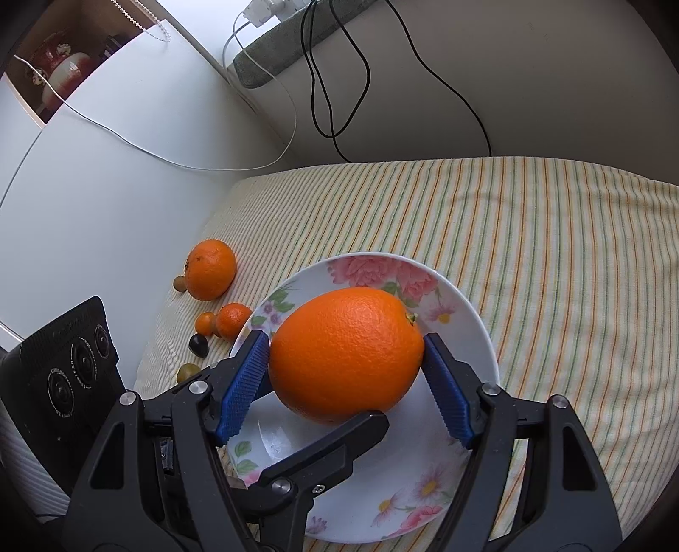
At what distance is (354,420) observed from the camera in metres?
0.088

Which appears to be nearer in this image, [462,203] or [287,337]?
[287,337]

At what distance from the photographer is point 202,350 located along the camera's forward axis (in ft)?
0.793

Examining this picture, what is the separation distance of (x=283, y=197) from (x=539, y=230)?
287 millimetres

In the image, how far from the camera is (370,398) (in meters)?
0.097

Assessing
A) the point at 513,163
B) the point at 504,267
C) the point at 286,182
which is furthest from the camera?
the point at 286,182

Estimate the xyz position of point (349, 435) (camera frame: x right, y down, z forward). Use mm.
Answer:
(3, 61, 82)

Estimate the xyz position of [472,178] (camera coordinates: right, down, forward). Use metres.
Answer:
(0.108, -0.074, 0.188)

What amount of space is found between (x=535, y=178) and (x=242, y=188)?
1.409 feet

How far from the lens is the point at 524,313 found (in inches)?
4.88

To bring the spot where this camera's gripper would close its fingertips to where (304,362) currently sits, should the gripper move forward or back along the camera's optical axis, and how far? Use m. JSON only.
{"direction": "back", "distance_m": 0.028}

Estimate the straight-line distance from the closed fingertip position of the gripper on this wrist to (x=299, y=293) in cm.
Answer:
6.8

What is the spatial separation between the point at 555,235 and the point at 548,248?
12 millimetres

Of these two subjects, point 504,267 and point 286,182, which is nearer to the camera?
point 504,267

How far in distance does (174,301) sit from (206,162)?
0.259m

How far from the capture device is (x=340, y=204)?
25.5 cm

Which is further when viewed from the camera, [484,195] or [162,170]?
[162,170]

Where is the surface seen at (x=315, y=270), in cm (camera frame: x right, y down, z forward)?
(-1.8, 0.1, 18.3)

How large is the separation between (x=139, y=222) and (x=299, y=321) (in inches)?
16.05

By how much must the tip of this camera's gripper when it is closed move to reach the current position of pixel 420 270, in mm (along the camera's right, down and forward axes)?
(43, -35, 11)

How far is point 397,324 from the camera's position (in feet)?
0.339

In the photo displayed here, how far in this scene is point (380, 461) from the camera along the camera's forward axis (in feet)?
0.376

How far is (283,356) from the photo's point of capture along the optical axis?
107 mm

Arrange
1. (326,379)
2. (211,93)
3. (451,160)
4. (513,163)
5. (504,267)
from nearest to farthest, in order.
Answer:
(326,379) < (504,267) < (513,163) < (451,160) < (211,93)

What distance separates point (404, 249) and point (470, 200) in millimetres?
66

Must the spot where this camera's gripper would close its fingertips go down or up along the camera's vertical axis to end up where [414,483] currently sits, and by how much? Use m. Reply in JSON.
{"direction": "down", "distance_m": 0.068}

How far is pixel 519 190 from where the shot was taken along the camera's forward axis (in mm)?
159
